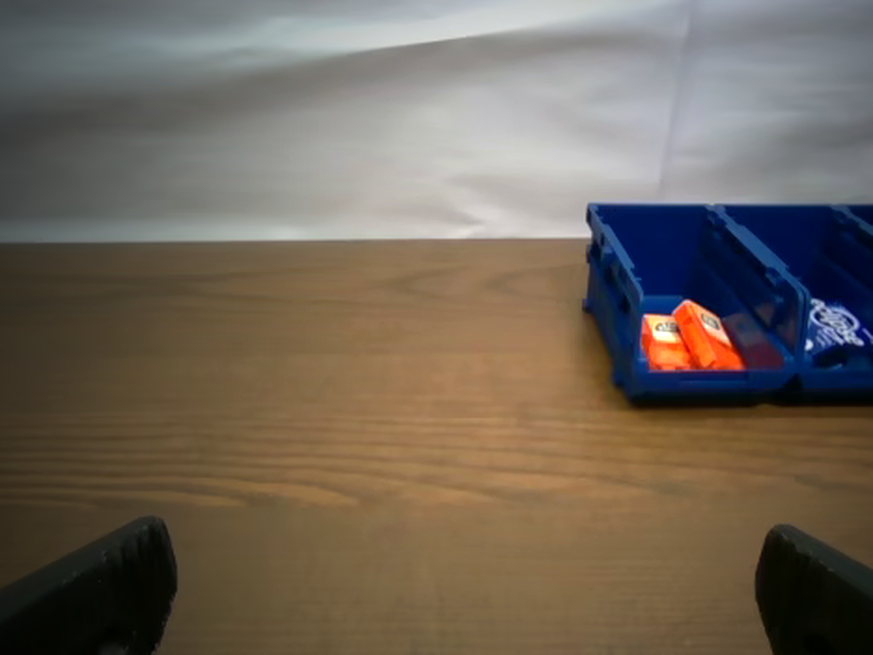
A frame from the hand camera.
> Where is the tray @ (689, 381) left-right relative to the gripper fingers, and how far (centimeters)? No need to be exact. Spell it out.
thirteen centimetres to the right
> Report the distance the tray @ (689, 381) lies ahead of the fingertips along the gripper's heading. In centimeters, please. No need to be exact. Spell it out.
twenty-five centimetres
